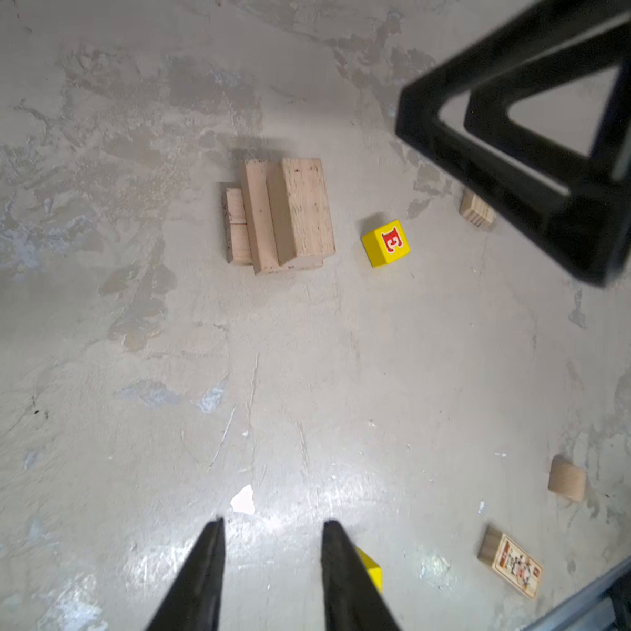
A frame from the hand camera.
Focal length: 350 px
**Question:** An arm moving in from the image's left side grabs the first object it reaches horizontally. Which is it, the yellow red-lettered block near 387,246 or the small tan block near 569,476?
**Answer:** the yellow red-lettered block

**Question:** Viewing this photo the right way up, on which side of the pale grooved block near 296,182 does the small tan block near 569,476 appear: left or right?
**Answer:** right

**Question:** Suppose you skip the pale grooved block near 296,182 except when it is farther from the camera than the small tan block near 569,476. Do you skip the pale grooved block near 296,182?
**Answer:** yes

**Question:** Stretching a string straight from the camera to each, which of the small tan block near 569,476 or the pale grooved block near 296,182 needs less string?
**Answer:** the pale grooved block

